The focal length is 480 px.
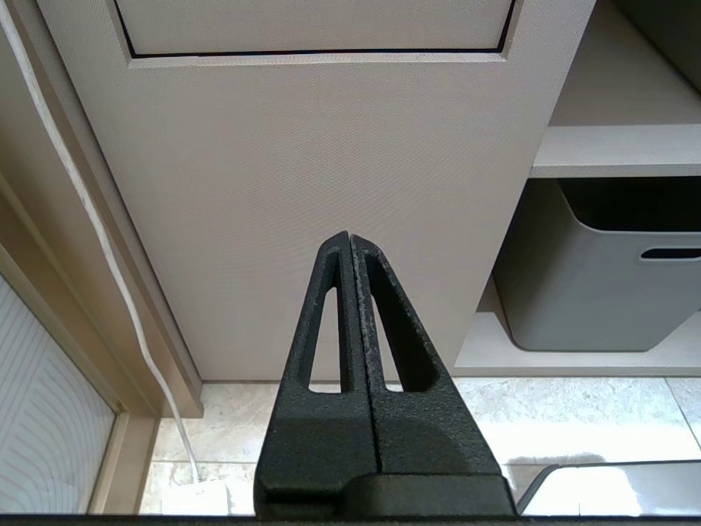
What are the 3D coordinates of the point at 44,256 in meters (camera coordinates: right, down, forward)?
(-0.306, -0.006, 0.447)

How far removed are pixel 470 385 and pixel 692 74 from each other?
0.521 metres

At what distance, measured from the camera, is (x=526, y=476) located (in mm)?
728

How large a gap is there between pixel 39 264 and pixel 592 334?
2.503 feet

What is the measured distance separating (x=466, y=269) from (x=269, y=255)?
0.237 m

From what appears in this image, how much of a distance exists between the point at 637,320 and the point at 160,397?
0.729m

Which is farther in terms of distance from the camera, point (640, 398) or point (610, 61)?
point (640, 398)

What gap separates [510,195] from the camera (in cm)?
49.9

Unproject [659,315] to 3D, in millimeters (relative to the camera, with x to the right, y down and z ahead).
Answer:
(448, 78, 729)

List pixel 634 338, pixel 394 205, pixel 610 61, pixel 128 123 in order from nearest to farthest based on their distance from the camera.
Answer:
pixel 128 123 < pixel 394 205 < pixel 610 61 < pixel 634 338

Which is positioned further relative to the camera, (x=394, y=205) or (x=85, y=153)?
(x=394, y=205)

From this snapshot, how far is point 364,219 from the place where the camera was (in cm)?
51.5

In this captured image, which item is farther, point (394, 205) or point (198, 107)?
point (394, 205)

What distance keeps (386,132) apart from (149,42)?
0.698 feet

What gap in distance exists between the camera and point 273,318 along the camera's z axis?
2.118 feet

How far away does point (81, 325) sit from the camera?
51.9 centimetres

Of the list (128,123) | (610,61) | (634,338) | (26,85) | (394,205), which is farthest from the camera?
(634,338)

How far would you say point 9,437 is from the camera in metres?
0.415

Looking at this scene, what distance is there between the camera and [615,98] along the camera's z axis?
578 mm

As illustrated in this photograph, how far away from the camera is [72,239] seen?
453 millimetres

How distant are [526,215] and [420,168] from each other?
1.040 ft

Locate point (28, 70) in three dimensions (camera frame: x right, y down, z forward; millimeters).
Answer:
(-217, -130, 300)

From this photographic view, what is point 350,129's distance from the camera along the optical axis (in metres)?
0.430
